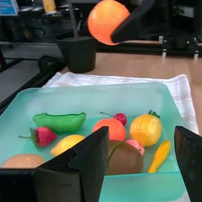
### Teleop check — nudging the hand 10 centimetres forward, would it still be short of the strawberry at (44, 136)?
yes

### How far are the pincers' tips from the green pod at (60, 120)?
approx. 23.0 centimetres

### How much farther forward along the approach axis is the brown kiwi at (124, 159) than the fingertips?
approx. 8.7 centimetres

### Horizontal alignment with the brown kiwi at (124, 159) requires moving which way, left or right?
left

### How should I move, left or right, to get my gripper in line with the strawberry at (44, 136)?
left

